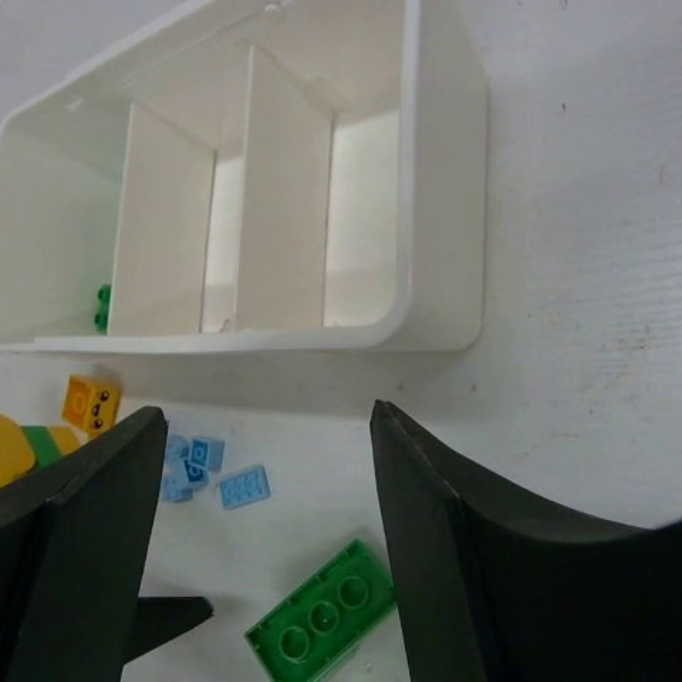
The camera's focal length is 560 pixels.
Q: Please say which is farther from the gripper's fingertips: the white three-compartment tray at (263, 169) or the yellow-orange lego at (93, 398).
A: the yellow-orange lego
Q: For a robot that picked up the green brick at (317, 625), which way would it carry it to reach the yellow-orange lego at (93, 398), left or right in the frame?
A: left
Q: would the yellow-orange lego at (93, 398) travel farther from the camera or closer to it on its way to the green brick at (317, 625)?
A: closer
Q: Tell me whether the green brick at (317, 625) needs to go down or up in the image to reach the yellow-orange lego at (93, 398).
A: up
